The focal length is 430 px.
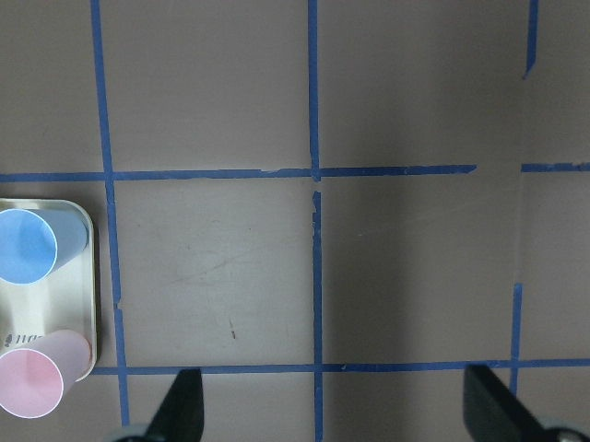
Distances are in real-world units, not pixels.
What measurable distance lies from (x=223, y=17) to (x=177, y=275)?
30.2cm

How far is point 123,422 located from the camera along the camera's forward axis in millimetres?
535

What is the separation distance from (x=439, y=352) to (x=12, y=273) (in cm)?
48.6

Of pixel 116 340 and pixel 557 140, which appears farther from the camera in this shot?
pixel 116 340

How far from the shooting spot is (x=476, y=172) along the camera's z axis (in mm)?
495

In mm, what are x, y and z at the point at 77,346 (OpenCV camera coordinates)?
(-253, 143, 492)

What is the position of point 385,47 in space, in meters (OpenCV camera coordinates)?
(0.099, -0.197, 0.478)

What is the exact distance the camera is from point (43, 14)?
47.5cm

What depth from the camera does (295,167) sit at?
49.6cm

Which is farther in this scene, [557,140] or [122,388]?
[122,388]

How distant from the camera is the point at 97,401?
0.53 meters

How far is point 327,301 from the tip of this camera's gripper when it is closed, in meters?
0.36

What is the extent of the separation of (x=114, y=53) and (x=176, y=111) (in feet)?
0.30

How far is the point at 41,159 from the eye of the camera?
1.626ft

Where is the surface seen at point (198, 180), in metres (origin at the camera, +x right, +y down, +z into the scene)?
(-0.115, -0.050, 0.498)

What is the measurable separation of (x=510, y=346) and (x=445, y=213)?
18.5cm

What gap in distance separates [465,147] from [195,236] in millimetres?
330

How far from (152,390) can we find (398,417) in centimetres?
30.8

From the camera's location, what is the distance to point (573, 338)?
520 millimetres

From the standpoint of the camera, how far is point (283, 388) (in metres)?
0.53

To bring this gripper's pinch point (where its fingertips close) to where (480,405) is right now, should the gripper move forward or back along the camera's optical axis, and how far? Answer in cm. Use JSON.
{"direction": "back", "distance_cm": 2.9}

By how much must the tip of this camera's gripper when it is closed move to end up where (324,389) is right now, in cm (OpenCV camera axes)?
(2.1, 14.9, 36.9)

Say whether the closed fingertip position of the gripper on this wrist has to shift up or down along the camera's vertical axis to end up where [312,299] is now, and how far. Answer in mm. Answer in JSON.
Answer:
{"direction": "down", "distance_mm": 35}

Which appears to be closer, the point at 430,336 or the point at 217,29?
the point at 217,29

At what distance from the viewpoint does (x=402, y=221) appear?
50.3 cm
